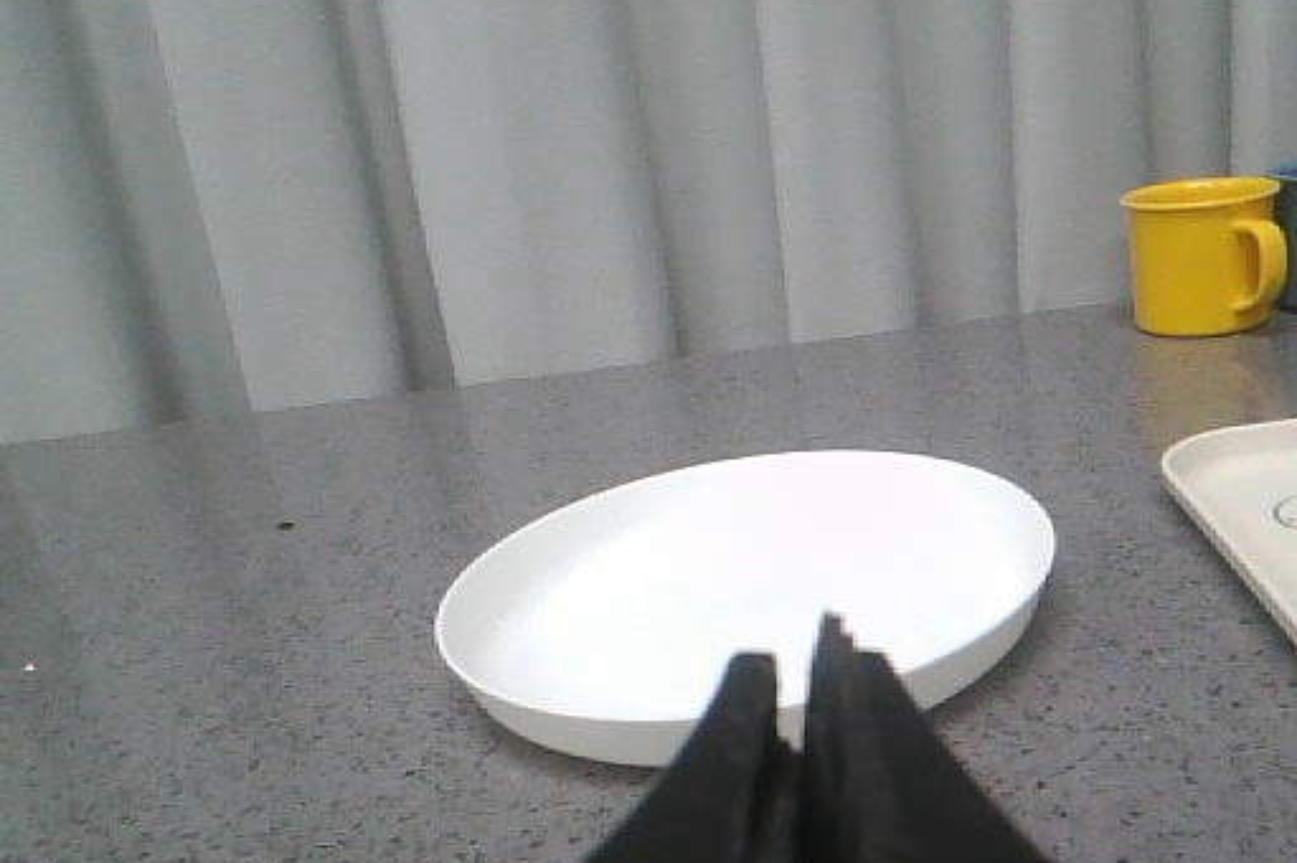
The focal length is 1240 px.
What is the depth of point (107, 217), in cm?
69.0
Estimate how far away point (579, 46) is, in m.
0.662
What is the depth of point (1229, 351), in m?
0.593
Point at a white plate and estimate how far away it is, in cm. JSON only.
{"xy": [752, 592], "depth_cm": 40.3}
